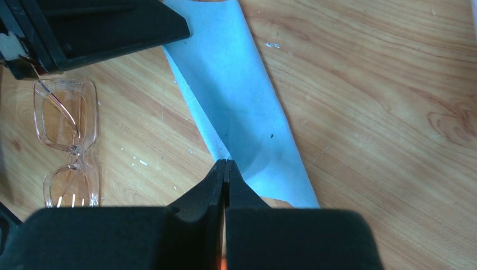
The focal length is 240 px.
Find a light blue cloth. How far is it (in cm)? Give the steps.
Position in the image: (216, 64)
Opposite edges: (195, 123), (274, 90)
Span in the image = √((274 - 195)² + (123 - 90)²) = 86 px
Actual span ≈ 6.4 cm
Depth = focal length · actual span / span in the image = 240 · 6.4 / 86 = 17.9 cm
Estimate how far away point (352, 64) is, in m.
0.141
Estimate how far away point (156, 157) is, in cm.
21.4
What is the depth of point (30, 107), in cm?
26.7
